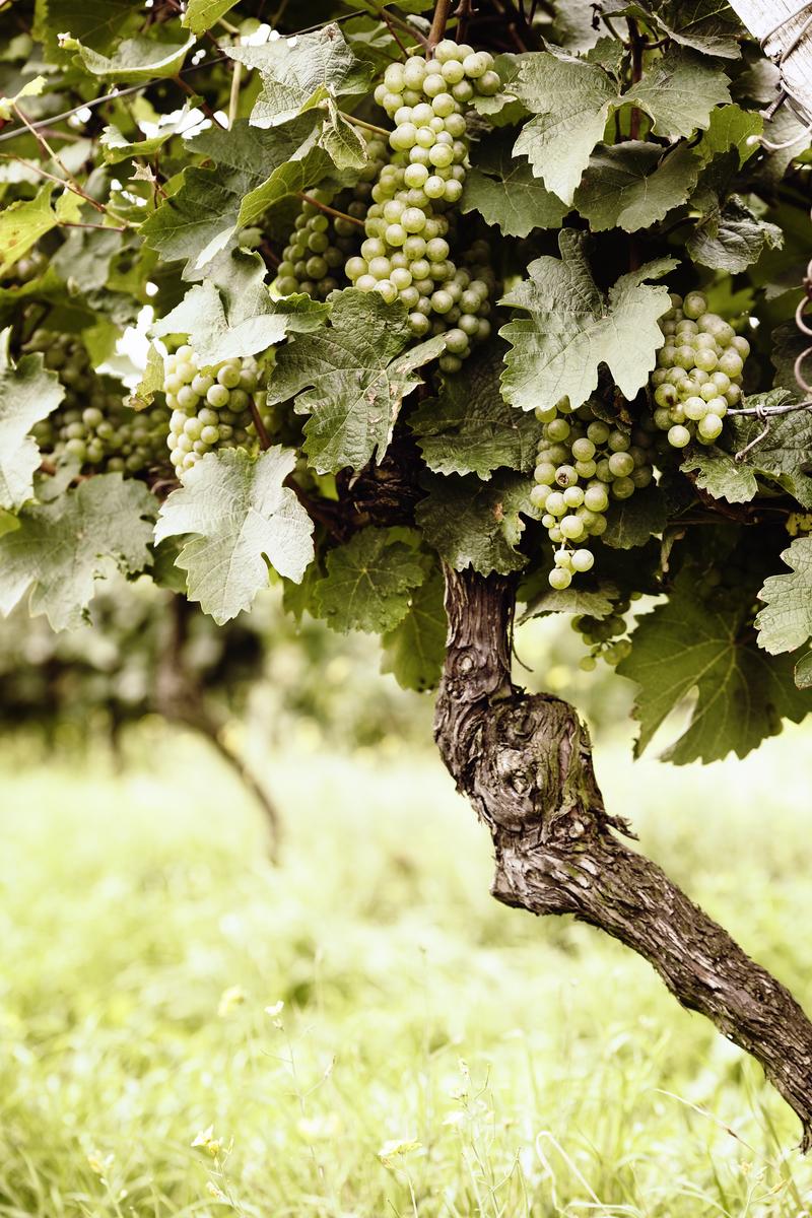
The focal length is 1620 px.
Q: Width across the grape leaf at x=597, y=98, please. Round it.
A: 0.14m.
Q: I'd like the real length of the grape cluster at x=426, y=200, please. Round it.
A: 0.22m.
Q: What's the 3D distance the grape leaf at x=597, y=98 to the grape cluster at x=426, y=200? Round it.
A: 0.13m.
